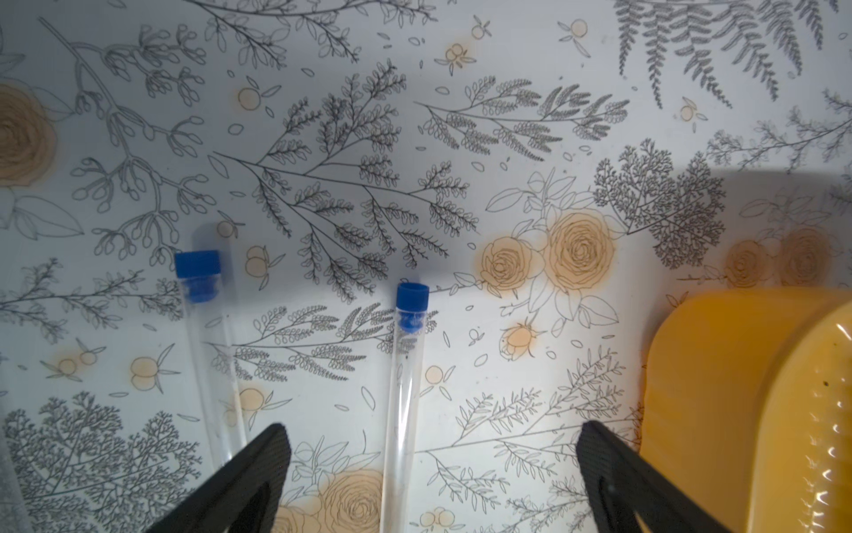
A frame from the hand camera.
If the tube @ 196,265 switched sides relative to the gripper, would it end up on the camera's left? no
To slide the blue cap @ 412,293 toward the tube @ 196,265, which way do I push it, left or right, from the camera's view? left
